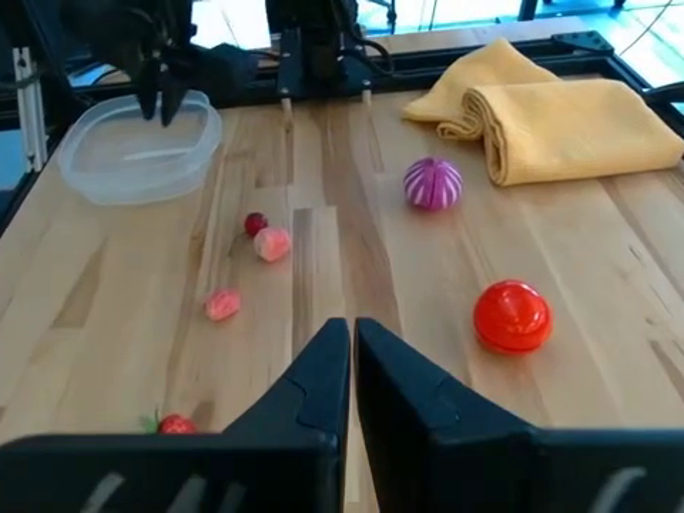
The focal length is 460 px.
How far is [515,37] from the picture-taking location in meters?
0.70

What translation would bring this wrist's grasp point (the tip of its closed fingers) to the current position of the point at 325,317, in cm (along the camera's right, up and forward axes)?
(-1.7, -3.1, 27.5)

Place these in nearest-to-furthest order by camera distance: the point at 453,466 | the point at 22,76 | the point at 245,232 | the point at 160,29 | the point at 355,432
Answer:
the point at 453,466 → the point at 355,432 → the point at 160,29 → the point at 245,232 → the point at 22,76

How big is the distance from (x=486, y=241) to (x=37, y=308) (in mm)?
417

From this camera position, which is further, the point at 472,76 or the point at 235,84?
the point at 472,76

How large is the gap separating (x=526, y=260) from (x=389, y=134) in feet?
0.78

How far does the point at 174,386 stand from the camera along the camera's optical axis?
1.127 feet

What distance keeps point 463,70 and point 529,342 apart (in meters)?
0.40

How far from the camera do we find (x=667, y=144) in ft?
1.58

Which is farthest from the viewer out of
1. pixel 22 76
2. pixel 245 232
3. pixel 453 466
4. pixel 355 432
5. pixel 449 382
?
pixel 22 76

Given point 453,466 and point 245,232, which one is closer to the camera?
point 453,466

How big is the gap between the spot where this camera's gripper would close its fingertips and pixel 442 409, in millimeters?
46

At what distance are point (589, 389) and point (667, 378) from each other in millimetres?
56

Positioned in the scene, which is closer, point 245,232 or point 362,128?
point 245,232

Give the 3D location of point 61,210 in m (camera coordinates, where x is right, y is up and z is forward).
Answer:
(-0.314, 0.052, 0.496)

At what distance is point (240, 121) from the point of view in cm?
60.7

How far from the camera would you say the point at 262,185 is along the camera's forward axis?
0.51 meters

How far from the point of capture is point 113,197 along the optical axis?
1.624ft

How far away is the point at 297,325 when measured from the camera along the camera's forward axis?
1.247 feet

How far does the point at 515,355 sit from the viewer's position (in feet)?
1.16

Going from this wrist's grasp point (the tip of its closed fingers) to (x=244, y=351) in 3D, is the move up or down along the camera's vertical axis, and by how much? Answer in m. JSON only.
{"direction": "down", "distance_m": 0.057}

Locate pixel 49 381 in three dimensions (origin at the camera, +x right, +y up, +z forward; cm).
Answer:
(-23.3, -9.9, 34.9)

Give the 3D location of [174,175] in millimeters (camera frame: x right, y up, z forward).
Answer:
(-194, 93, 523)

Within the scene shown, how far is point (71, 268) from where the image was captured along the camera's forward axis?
433 millimetres

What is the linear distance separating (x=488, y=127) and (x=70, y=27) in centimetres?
42.1

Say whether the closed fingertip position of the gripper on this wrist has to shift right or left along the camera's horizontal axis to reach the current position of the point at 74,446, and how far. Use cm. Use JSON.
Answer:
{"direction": "left", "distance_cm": 2.4}

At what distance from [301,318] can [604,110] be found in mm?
404
